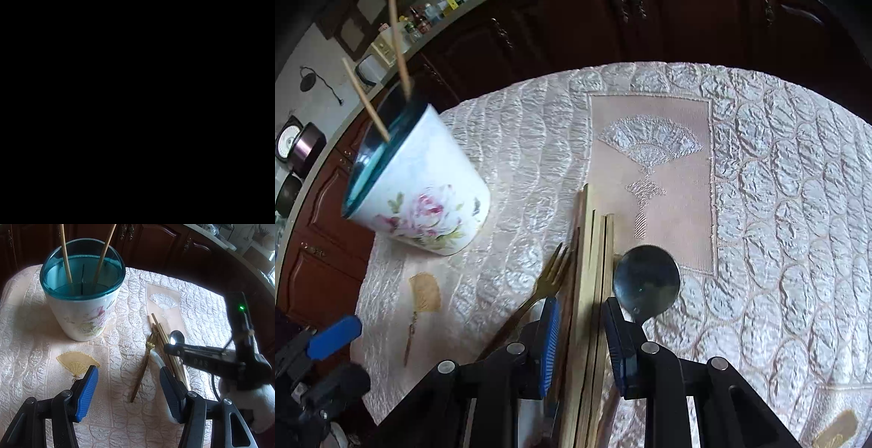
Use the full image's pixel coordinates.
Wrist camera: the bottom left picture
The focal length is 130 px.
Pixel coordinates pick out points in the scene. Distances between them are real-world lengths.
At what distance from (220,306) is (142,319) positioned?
30.7cm

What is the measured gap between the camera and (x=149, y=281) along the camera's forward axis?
0.31 meters

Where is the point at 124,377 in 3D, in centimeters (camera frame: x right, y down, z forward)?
(-2.1, 6.6, 20.0)

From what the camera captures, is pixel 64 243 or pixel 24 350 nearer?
pixel 64 243

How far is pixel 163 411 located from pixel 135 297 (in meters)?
0.25

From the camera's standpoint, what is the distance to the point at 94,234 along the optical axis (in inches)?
22.32

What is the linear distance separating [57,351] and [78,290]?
0.11 meters

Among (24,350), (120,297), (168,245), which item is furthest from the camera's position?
(168,245)

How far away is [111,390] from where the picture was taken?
182 millimetres

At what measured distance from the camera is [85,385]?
8.3cm

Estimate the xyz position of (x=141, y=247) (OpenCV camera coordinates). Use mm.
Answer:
(36, -575, 703)

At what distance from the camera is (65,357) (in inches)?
7.36

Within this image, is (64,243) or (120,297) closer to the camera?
(64,243)

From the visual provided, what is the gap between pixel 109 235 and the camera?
153 mm

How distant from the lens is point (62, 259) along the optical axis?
0.503ft

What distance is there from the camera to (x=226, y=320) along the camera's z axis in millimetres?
377

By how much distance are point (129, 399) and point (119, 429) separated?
0.05 m

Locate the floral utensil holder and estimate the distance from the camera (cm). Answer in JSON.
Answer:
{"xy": [82, 301], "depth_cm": 12.8}
